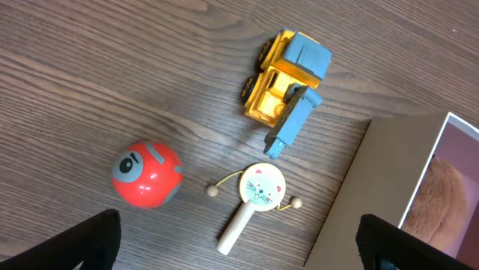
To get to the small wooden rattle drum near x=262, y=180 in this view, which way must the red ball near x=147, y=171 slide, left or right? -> Right.
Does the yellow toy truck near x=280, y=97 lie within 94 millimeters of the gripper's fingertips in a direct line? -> No.
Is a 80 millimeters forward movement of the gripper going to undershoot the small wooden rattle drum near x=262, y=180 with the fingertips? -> Yes.
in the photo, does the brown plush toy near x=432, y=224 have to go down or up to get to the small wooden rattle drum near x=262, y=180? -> Up.
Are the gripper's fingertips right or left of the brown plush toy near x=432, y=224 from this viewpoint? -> Left.
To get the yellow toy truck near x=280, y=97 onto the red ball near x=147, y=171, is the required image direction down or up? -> Down.
